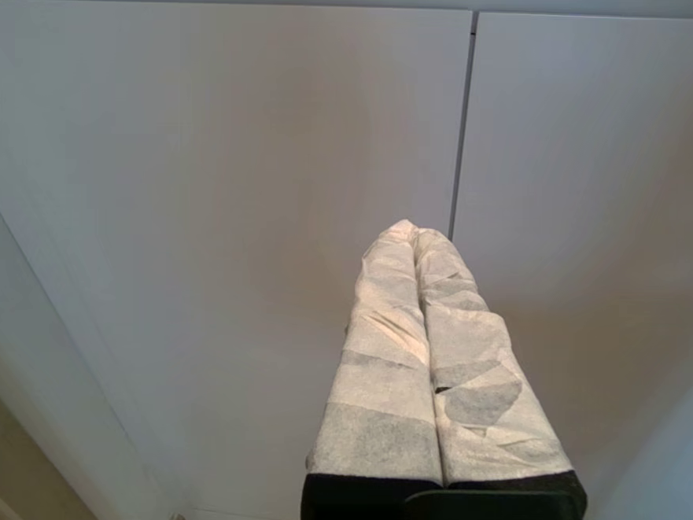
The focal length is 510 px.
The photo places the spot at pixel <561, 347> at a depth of 0.539 m.
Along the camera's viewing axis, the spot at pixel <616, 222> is 0.441 m out.
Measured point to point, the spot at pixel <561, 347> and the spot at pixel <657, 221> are 0.170 m apart.
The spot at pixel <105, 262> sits 0.589 m from the camera.
